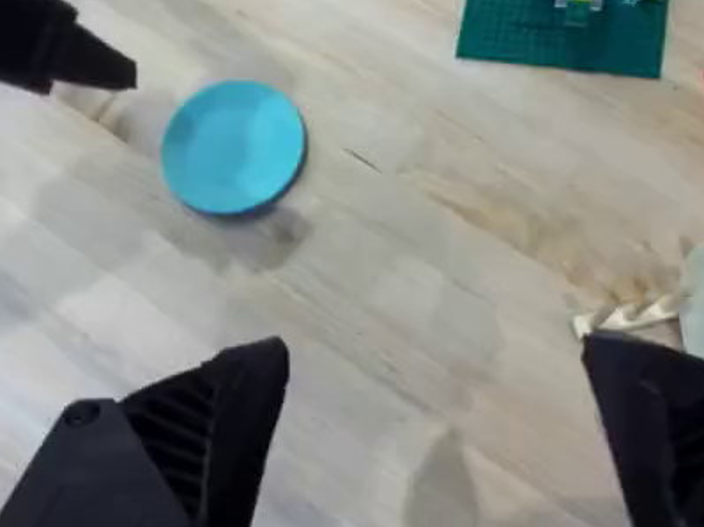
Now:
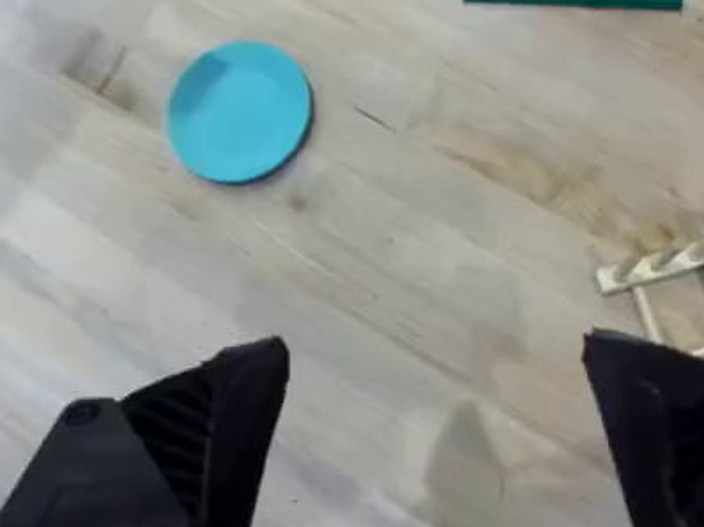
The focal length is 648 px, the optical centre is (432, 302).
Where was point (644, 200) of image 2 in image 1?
[620, 253]
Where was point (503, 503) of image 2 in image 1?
out of view
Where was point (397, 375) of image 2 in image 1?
[375, 411]
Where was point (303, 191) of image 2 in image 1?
[292, 227]
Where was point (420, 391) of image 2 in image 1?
[397, 428]
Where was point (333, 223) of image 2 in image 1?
[320, 259]
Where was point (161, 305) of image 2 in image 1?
[144, 331]
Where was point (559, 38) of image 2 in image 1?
[545, 97]
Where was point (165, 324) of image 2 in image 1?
[146, 350]
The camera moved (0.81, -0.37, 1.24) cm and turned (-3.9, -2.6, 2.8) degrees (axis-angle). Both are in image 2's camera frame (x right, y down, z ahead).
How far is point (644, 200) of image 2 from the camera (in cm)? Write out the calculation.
Match in image 1: (620, 253)
Lens distortion: small
Corrected for the turn = (620, 253) rotated by (3.9, 2.6, -2.8) degrees = (650, 197)
Disparity in x = 650 - 644 = 6 px, too small to triangulate
Depth ≈ 44.5 cm
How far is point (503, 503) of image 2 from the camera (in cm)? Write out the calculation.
Match in image 1: out of view, so can't triangulate
Depth ≈ 42.3 cm
